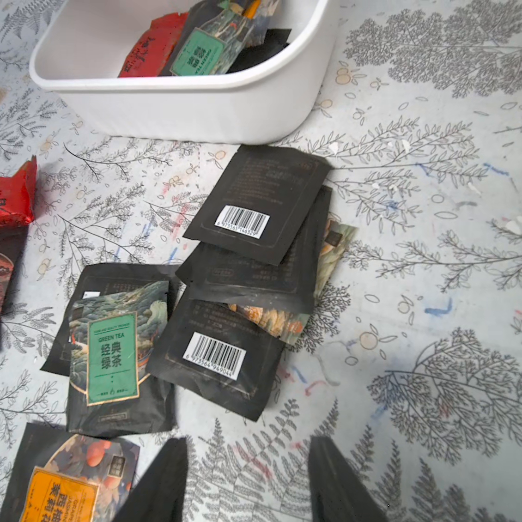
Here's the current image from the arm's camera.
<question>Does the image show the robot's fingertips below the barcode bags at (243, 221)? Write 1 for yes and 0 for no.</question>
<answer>1</answer>
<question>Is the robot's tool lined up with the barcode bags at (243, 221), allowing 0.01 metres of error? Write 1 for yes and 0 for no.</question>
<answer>0</answer>
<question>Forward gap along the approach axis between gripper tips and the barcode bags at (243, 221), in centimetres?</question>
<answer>13.4 centimetres</answer>
